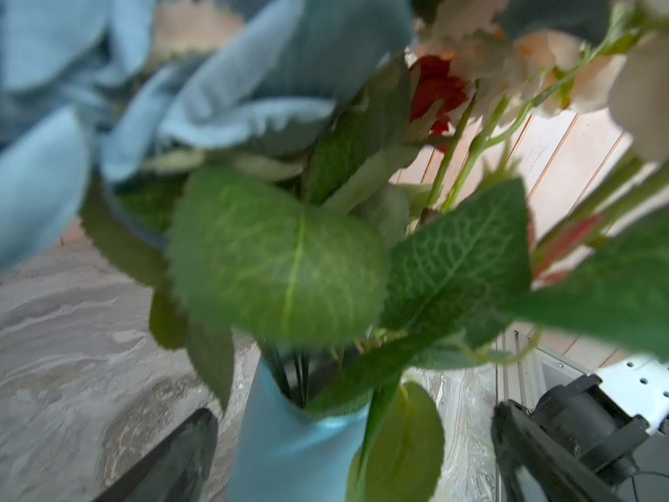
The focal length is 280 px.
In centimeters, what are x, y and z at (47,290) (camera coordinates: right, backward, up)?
(-39.2, -41.0, -5.0)

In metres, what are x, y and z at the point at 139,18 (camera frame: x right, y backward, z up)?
(-0.029, -0.045, 0.033)

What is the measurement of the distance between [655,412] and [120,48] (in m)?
0.438

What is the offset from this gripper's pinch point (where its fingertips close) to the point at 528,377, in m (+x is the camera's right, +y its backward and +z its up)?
(0.361, -0.406, -0.168)

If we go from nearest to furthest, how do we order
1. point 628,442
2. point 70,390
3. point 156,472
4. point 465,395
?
point 156,472 < point 628,442 < point 70,390 < point 465,395

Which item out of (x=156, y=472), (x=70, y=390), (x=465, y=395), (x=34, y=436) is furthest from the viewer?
(x=465, y=395)

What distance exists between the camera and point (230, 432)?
0.314m

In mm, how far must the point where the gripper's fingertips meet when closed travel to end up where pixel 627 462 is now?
358

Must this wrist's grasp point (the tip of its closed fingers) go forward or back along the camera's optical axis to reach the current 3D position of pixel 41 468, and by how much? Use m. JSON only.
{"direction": "forward", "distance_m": 0.166}

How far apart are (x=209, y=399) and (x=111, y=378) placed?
10.9 centimetres

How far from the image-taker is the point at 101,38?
46 mm

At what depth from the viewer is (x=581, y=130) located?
47.9 cm

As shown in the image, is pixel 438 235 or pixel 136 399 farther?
pixel 136 399

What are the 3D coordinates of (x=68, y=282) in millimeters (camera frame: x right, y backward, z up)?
(-379, -428, -43)

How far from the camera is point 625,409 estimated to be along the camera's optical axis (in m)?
0.260

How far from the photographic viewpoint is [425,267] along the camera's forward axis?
0.209ft

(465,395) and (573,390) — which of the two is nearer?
(573,390)

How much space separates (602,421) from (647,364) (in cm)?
7.8

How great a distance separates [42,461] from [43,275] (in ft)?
0.874

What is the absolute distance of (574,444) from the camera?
0.259m

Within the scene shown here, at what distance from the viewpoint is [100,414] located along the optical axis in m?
0.302

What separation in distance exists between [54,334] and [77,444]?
0.488 feet

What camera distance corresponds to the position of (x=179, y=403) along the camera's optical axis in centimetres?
32.8

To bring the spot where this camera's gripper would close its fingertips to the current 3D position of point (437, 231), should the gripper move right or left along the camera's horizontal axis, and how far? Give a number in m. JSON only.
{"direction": "right", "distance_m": 0.017}

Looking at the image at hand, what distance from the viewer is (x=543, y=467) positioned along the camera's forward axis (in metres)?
0.064

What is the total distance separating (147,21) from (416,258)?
0.061m

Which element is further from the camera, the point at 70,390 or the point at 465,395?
the point at 465,395
